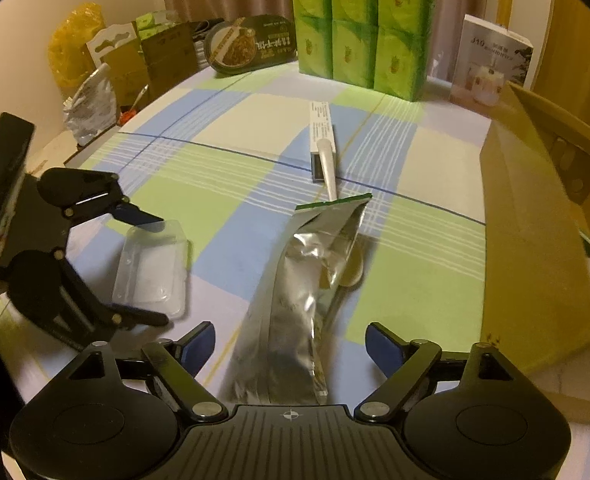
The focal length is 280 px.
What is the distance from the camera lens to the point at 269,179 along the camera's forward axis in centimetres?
30.5

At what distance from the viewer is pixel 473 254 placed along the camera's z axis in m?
0.233

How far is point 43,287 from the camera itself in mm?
124

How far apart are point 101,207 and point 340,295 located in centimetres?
20.8

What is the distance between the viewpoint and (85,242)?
27.0cm

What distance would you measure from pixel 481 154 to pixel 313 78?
336 millimetres

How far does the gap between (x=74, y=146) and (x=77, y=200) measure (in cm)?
119.0

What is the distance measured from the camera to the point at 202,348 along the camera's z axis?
0.348 feet

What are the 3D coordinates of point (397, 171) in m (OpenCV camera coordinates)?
(0.117, -0.079, 0.308)

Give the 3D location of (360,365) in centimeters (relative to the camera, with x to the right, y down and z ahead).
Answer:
(4.5, 8.5, 18.0)

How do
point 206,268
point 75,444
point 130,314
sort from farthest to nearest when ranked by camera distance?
point 206,268 → point 130,314 → point 75,444

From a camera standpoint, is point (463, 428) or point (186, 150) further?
point (186, 150)

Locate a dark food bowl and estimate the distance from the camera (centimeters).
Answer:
[249, 45], 50.1 centimeters

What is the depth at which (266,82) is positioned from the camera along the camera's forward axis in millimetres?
487

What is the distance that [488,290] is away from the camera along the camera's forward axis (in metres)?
0.202

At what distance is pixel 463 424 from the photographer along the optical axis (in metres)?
0.043

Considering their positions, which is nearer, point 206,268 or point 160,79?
point 206,268

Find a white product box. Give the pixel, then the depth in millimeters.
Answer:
[486,65], 346 millimeters

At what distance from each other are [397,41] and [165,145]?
39.8 cm
